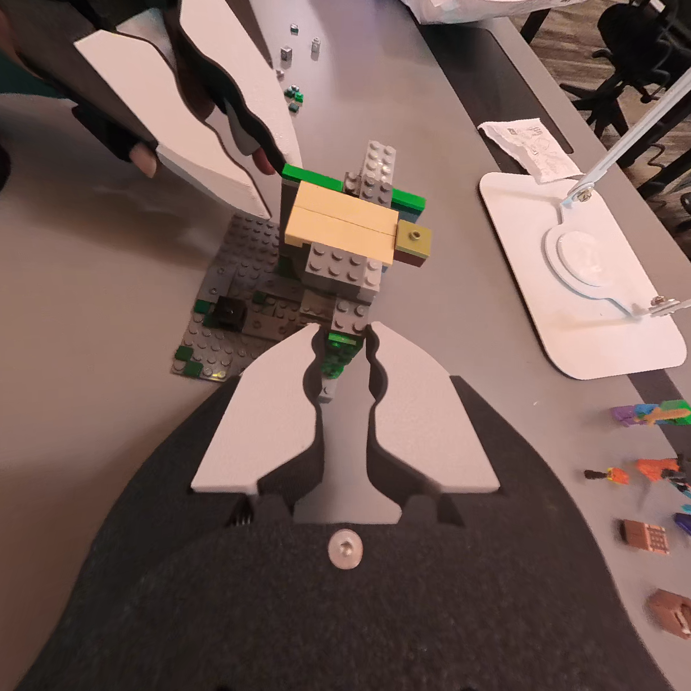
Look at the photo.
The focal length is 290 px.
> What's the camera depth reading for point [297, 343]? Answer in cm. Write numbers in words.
Eleven centimetres.
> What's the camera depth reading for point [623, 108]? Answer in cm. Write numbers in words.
Two hundred two centimetres.
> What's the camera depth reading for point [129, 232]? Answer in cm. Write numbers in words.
Twenty centimetres.
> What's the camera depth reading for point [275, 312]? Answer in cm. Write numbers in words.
Twenty centimetres.
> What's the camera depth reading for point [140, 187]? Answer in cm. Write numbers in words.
Twenty-one centimetres.
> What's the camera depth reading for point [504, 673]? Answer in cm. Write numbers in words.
Four centimetres.
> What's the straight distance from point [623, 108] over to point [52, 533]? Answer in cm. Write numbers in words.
Three hundred thirty centimetres.
